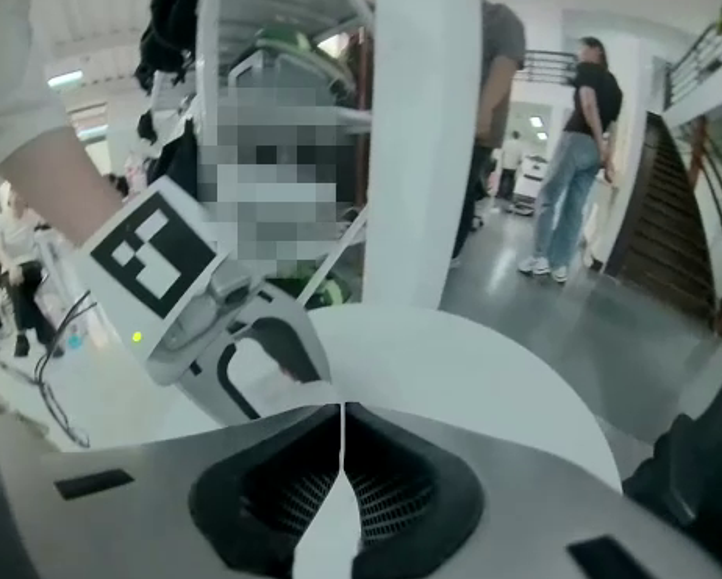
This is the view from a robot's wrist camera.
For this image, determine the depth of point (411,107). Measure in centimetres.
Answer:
Roughly 50.7 cm.
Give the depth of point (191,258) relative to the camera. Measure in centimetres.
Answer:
Roughly 11.4 cm.
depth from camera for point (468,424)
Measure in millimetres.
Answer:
Roughly 238 mm.
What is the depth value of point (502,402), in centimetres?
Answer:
Roughly 25.3 cm.
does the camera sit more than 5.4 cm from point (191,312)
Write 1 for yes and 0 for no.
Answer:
1
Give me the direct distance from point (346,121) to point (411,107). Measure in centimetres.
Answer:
Roughly 22.0 cm.
